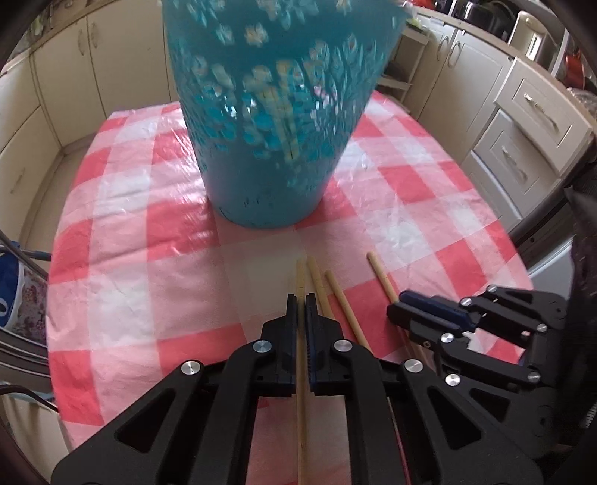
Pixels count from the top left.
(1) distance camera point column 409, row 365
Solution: About 6.5 centimeters.
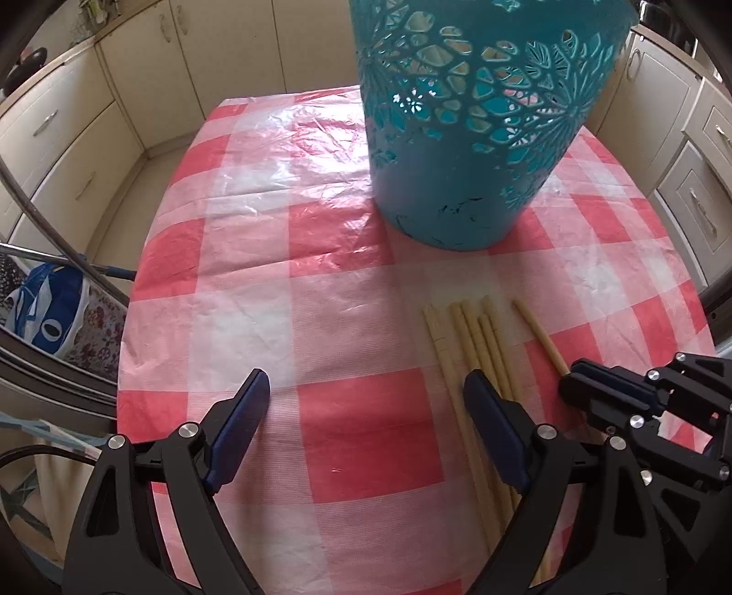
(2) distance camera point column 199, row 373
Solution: About 11.8 centimeters.
